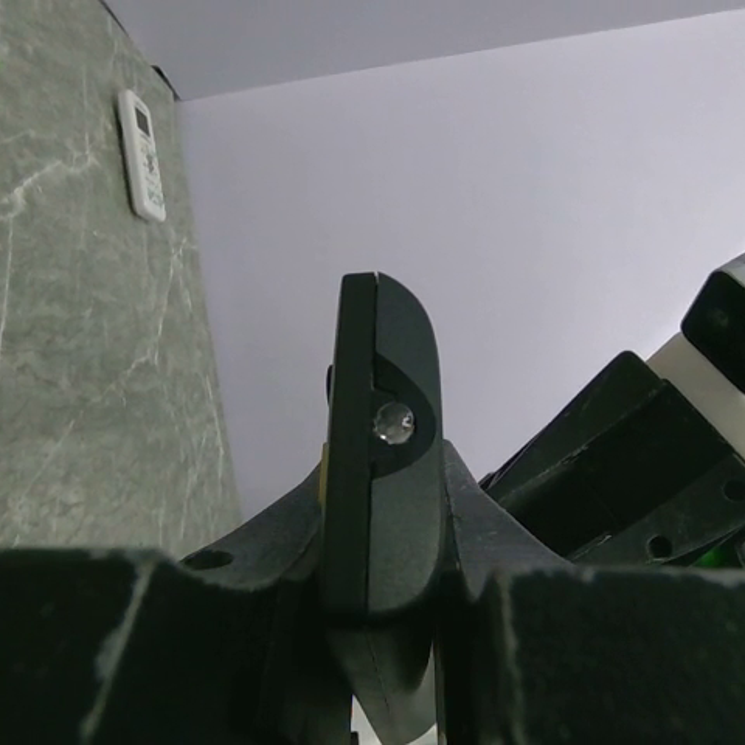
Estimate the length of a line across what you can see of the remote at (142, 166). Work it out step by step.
Real size ≈ 13.4 cm
Edge pixels: (132, 92), (150, 219)
Size in pixels = √((150 − 132)² + (219 − 92)²) = 128 px
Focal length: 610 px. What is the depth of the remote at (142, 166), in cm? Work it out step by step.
Depth = focal length × real size ÷ size in pixels = 610 × 13.4 ÷ 128 = 63.9 cm
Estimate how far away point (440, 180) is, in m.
0.862
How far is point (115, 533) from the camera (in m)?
0.491
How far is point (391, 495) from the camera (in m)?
0.064
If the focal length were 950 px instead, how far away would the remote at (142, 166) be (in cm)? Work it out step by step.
Depth = focal length × real size ÷ size in pixels = 950 × 13.4 ÷ 128 = 99.5 cm
